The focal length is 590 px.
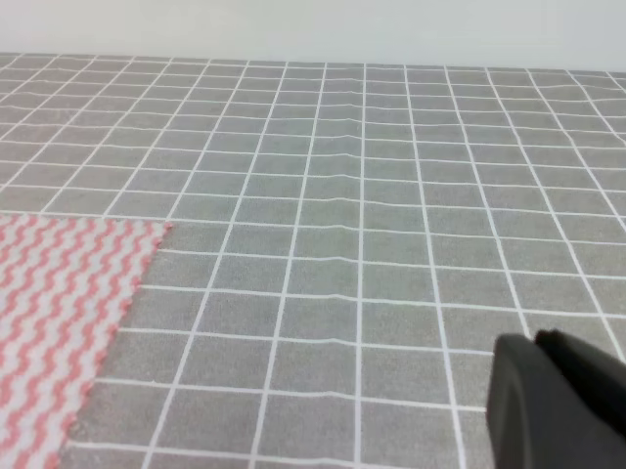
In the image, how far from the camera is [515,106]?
601 mm

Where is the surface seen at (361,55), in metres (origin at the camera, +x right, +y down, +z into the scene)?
(0.068, -0.228, 0.694)

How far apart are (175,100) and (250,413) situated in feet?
1.386

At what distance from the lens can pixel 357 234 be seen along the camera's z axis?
41.9 cm

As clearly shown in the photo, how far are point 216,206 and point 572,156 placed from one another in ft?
1.005

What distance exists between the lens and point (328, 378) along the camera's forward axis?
309 mm

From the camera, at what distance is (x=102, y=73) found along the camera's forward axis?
690 millimetres

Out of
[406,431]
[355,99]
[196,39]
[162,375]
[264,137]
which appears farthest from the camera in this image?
[196,39]

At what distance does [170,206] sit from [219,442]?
8.74 inches

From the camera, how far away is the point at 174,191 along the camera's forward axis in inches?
18.51

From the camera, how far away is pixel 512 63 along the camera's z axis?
68.2 cm

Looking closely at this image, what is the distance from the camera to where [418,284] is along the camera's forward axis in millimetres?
372

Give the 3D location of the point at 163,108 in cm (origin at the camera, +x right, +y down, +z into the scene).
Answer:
(-14.1, -14.5, 60.6)

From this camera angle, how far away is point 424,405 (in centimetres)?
29.5

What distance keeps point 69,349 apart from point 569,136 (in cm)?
45.7

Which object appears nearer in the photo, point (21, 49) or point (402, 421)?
point (402, 421)

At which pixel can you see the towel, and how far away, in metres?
[59,313], 0.351 metres

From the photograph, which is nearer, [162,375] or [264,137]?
[162,375]
